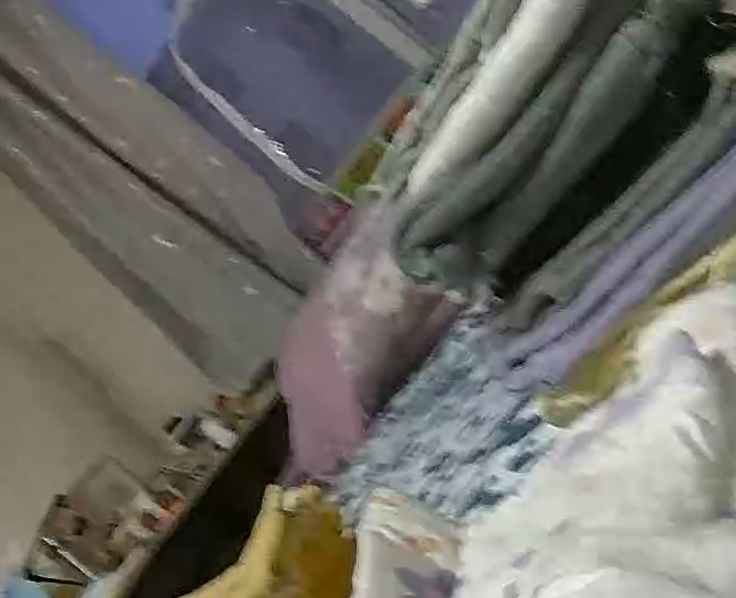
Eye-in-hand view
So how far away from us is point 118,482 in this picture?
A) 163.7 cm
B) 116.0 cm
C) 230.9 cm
C
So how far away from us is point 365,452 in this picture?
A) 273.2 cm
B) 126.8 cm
B
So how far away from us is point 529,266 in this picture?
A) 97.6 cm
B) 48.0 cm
B
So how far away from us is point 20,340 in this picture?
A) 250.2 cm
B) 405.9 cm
A
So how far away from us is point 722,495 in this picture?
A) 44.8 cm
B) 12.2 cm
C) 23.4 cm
C
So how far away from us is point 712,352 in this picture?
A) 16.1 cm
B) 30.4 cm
B
